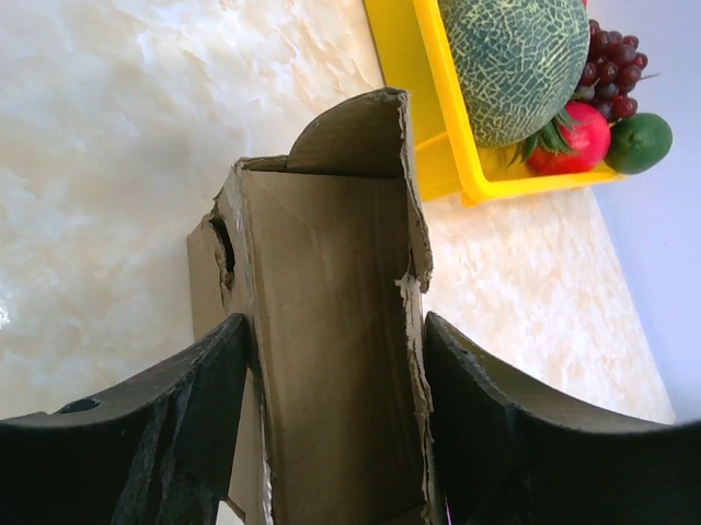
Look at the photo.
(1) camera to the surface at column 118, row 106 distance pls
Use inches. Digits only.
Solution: 7.6
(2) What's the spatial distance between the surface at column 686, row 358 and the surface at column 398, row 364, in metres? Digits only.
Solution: 0.734
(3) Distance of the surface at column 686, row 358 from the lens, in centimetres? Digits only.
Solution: 65.1
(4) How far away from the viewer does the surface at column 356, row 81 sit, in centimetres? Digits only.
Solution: 30.7
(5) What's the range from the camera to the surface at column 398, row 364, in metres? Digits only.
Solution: 0.126
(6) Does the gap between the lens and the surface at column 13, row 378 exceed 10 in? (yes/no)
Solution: No.
